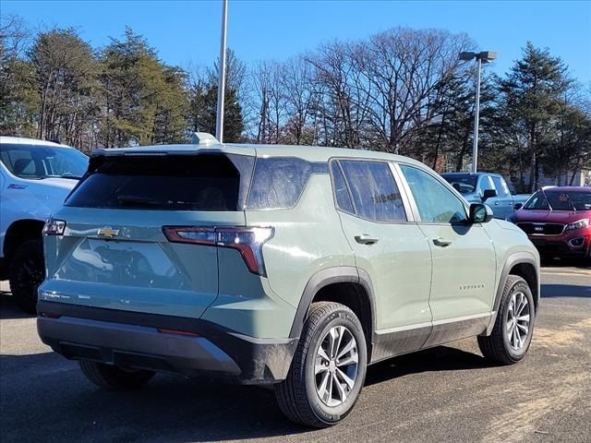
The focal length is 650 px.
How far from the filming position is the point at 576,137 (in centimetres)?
6256

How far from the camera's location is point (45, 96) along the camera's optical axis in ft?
141

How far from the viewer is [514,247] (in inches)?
227

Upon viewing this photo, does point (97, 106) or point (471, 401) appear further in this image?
point (97, 106)

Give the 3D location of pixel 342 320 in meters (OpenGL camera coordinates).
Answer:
(0.29, -0.63, -4.12)

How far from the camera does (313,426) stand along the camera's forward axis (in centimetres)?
411

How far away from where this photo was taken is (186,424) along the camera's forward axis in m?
4.35

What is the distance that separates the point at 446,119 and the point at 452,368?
5768 centimetres

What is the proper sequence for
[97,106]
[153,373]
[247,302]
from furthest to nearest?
[97,106] → [153,373] → [247,302]

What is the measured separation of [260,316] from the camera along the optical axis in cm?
365

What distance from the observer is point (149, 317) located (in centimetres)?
373

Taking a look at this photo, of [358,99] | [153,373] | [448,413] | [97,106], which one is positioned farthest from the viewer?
[358,99]

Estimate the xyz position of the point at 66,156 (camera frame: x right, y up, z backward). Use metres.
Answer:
(-3.12, 0.89, -8.91)

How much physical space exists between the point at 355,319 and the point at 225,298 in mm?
984

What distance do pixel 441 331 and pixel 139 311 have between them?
237 centimetres

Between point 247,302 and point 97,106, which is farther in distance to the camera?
point 97,106

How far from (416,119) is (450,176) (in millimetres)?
44332

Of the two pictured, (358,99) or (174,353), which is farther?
(358,99)

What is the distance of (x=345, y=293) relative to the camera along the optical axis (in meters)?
4.36

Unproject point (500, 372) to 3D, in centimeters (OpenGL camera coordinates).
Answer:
(173, -128, -554)

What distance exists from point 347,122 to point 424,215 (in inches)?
2084

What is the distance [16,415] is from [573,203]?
13140mm

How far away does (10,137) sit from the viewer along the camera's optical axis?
8789mm
